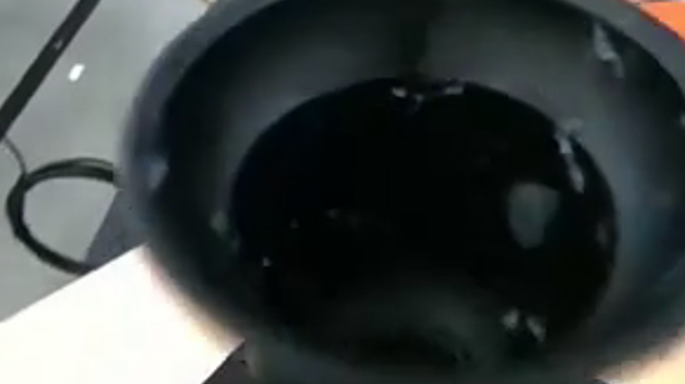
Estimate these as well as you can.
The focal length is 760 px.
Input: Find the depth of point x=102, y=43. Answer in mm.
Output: 1878 mm
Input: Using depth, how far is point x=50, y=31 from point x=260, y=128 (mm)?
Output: 2064 mm
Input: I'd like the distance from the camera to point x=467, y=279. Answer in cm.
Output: 9.1 cm
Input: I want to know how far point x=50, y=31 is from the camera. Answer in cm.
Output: 194.8 cm
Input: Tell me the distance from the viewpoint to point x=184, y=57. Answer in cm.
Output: 6.9 cm
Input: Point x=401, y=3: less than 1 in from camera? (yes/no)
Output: No
